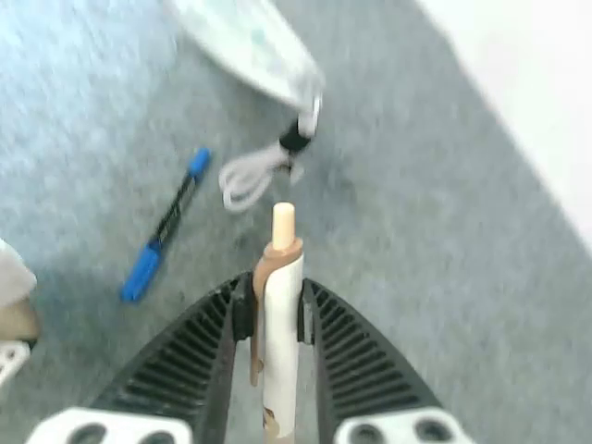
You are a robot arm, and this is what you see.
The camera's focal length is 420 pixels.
- i need the depth for the point at (130, 291)
No need to be exact.
- Close to 32cm.
- i need the depth for the point at (327, 106)
No need to be exact.
- Close to 45cm.
- i need the depth for the point at (576, 268)
No need to be exact.
- Close to 46cm.
- i need the depth for the point at (175, 96)
No need to be exact.
- Close to 40cm.
